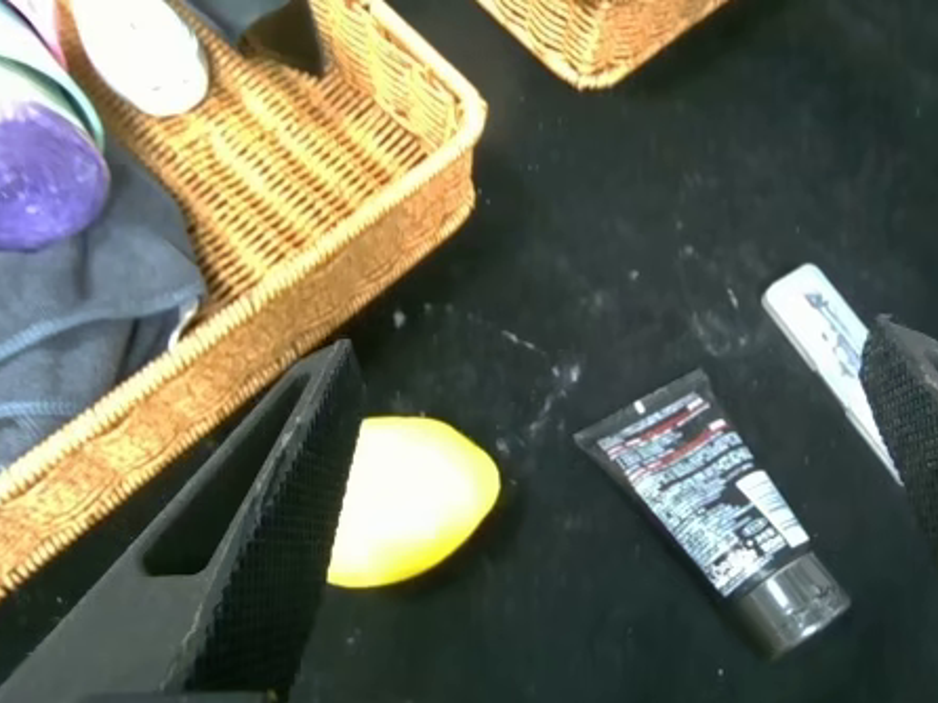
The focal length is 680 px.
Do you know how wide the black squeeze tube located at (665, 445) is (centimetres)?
5.2
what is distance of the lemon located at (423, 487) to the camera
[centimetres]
25.9
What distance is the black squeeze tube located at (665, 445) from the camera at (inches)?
12.7
